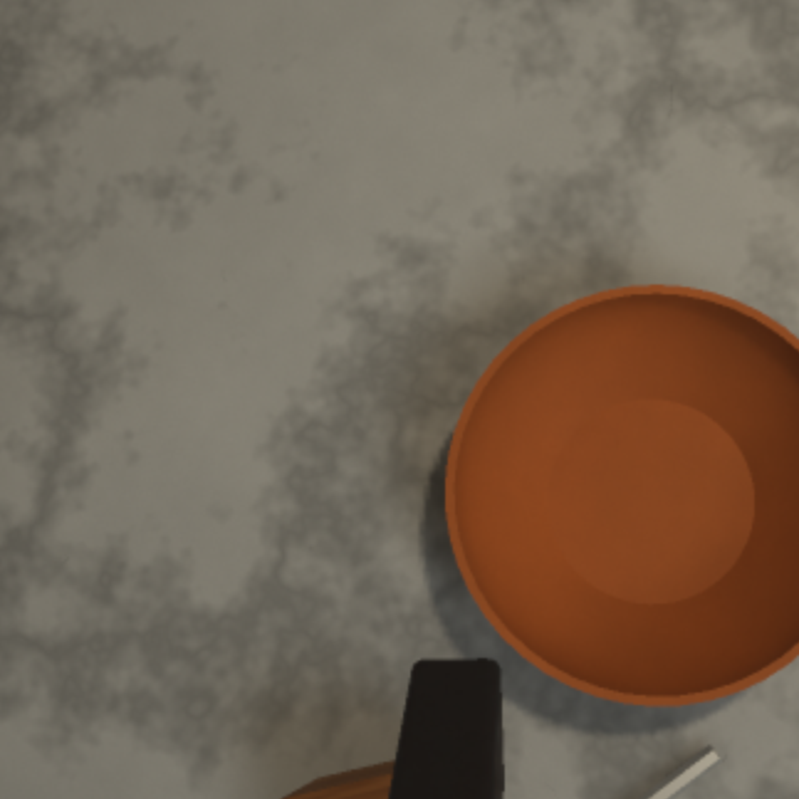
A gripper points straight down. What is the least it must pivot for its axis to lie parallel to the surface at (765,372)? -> 39 degrees
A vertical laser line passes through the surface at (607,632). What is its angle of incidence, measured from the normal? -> 42 degrees
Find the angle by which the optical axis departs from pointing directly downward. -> 15 degrees
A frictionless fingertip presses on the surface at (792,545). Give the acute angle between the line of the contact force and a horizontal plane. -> 47 degrees
